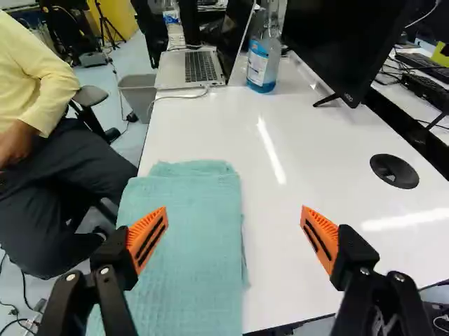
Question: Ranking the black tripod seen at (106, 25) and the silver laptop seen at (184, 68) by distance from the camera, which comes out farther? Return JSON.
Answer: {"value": "black tripod"}

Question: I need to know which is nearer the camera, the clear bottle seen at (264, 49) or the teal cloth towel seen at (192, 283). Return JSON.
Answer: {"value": "teal cloth towel"}

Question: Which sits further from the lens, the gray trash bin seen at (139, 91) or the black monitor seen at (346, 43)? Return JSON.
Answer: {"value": "gray trash bin"}

